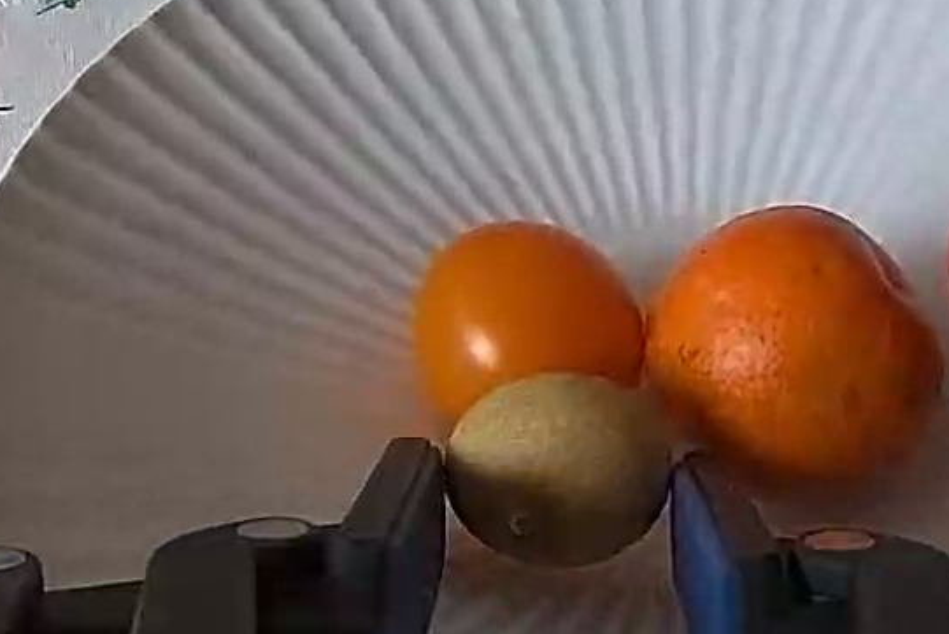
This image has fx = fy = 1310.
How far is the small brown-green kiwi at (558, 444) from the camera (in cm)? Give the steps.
Actual size ≈ 2.3 cm
Opposite edges: (558, 373), (558, 568)
Apparent size = 568 - 373 = 195 px
Depth = focal length · actual size / apparent size = 1310 · 2.3 / 195 = 15.5 cm
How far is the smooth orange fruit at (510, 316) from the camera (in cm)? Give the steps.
Actual size ≈ 3.0 cm
Opposite edges: (411, 336), (630, 292)
Apparent size = √((630 - 411)² + (336 - 292)²) = 223 px
Depth = focal length · actual size / apparent size = 1310 · 3.0 / 223 = 17.6 cm
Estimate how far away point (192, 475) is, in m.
0.16
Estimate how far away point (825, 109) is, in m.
0.23
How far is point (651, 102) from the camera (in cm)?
22.8
